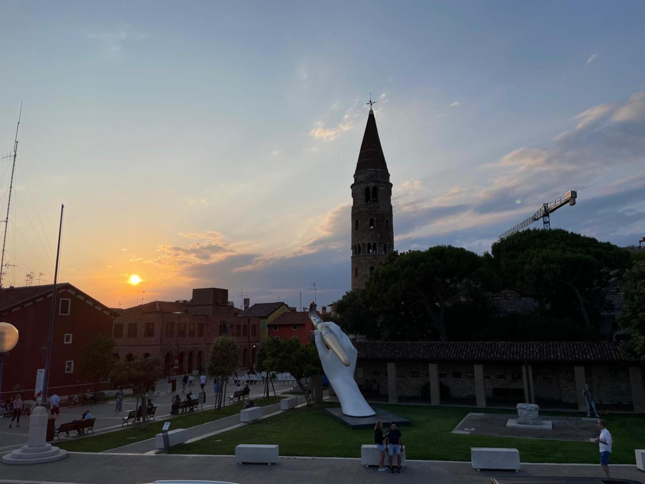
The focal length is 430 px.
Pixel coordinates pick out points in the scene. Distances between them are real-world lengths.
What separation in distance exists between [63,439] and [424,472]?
15647 mm

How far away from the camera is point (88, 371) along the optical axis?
31750 millimetres

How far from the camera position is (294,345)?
25891 millimetres

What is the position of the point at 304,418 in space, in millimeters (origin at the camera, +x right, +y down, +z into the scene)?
(-904, 8884, 21859)

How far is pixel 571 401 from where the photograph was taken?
26.2 meters

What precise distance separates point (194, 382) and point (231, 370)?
1962cm

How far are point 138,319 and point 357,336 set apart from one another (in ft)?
83.4

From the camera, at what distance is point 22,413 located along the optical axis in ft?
82.1

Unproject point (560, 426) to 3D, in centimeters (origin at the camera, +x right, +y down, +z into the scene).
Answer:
(1048, 813, 1908)

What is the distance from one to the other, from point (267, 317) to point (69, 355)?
127ft

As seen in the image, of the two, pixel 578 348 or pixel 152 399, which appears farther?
pixel 152 399

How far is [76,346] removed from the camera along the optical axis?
3331 cm

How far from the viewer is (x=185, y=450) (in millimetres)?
15234

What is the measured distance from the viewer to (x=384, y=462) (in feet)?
40.5

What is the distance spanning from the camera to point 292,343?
85.2 ft

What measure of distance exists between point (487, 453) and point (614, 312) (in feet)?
137

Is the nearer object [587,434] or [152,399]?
[587,434]

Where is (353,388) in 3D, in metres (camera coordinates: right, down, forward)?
(1.54, 7.19, 21.36)

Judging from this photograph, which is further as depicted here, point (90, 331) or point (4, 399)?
point (90, 331)

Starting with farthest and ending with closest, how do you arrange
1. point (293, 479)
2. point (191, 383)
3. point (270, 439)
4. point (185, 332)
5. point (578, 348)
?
point (185, 332) → point (191, 383) → point (578, 348) → point (270, 439) → point (293, 479)

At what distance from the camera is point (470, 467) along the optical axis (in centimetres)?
1233

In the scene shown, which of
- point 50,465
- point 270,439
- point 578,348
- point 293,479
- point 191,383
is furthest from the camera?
point 191,383

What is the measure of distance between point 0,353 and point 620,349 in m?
27.9
